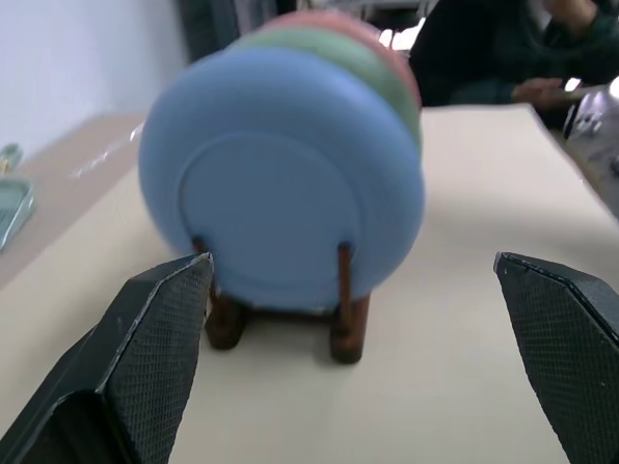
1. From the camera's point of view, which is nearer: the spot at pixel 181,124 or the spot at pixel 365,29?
the spot at pixel 181,124
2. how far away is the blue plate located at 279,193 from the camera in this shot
0.239 m
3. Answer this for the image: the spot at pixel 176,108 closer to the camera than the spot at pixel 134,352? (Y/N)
N
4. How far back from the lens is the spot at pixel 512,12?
0.854 m
